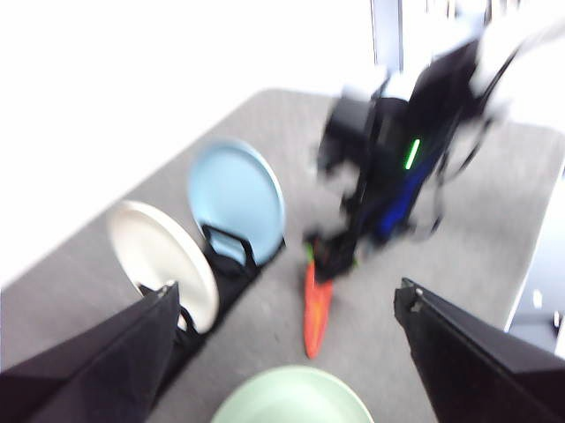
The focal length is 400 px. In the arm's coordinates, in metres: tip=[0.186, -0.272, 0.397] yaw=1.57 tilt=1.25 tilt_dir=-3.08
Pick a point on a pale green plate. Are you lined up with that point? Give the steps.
Pale green plate: pixel (291, 394)
Going straight down, the gripper lands: below the picture
Offset right in the picture ≈ -0.070 m
Offset up in the picture ≈ 0.154 m
Picture right, in the arm's axes = (cos(yaw), sin(yaw)) = (cos(1.57), sin(1.57)) = (0.001, 1.000)
Picture up, in the arm's axes = (-sin(yaw), cos(yaw)) = (-1.000, 0.001)
Move = offset right × picture right + offset up × picture up = -0.070 × (0.001, 1.000) + 0.154 × (-1.000, 0.001) = (-0.154, -0.070) m
New position = tip + move = (0.186, -0.272) + (-0.154, -0.070) = (0.032, -0.342) m
Length of the move = √((-0.154)² + (-0.070)²) = 0.169 m
Lined up (within 0.02 m)? 0.169 ≥ 0.02, so no
